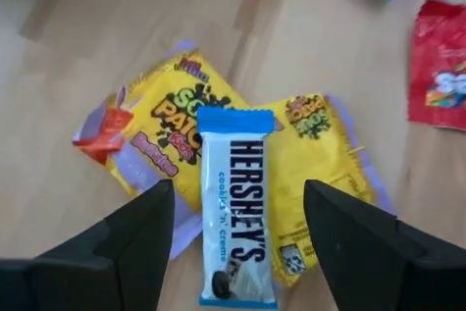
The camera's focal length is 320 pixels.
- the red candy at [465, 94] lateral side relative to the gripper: right
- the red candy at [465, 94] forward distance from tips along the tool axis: 73 millimeters
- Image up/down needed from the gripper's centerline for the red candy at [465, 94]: up
